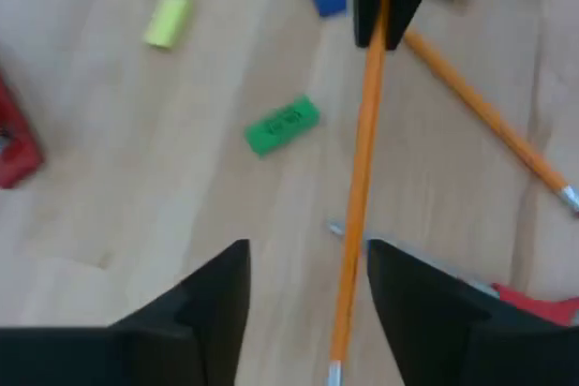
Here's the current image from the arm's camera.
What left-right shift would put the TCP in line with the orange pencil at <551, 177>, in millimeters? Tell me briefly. About 146 mm to the right, I think.
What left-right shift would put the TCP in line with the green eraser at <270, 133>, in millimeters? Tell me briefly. About 16 mm to the left, I think.
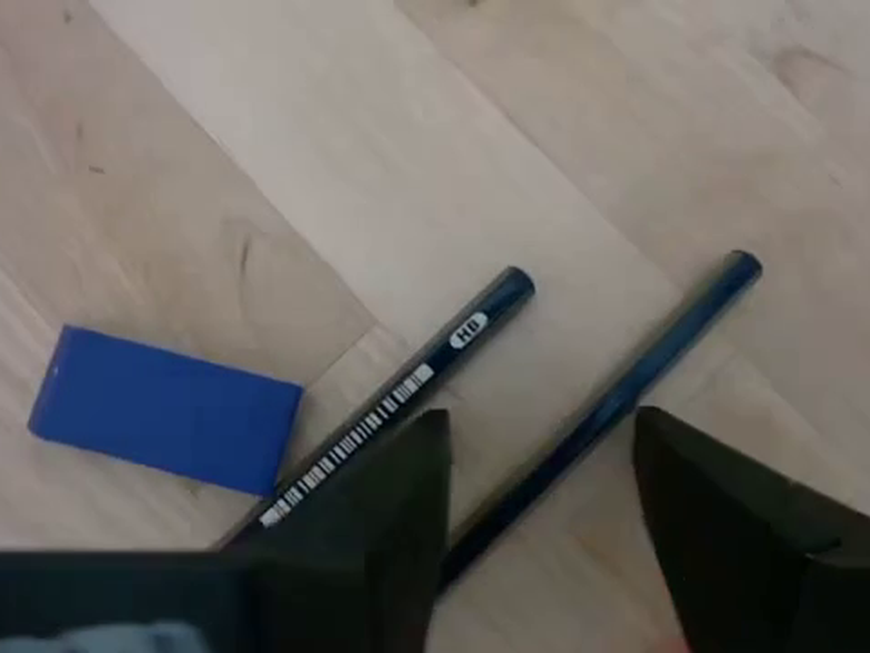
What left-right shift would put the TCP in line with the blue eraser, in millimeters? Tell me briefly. About 62 mm to the left, I think.
